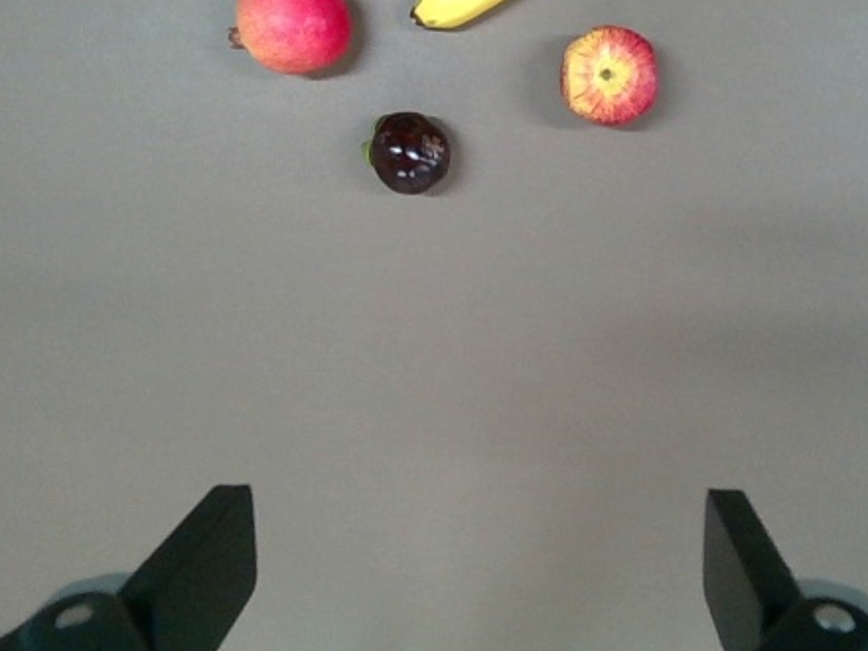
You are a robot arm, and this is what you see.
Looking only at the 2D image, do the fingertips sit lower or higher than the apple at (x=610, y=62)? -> lower
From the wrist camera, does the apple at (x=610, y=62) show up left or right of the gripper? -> right
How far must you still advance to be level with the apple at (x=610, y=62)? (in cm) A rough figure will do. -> 38
